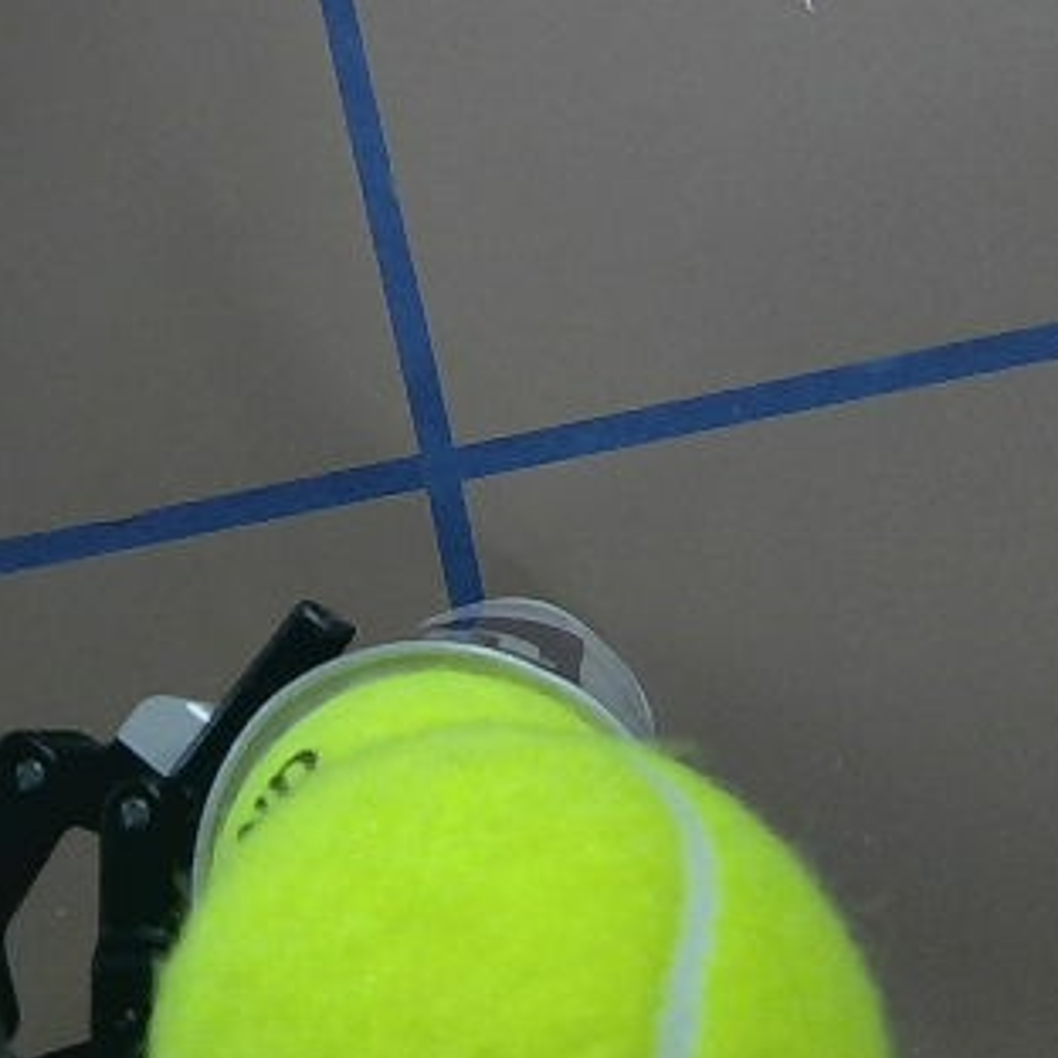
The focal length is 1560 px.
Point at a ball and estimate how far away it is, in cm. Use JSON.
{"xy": [493, 924], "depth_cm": 12.8}
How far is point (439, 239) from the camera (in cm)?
44.1
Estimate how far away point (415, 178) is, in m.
0.444
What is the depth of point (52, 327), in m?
0.451
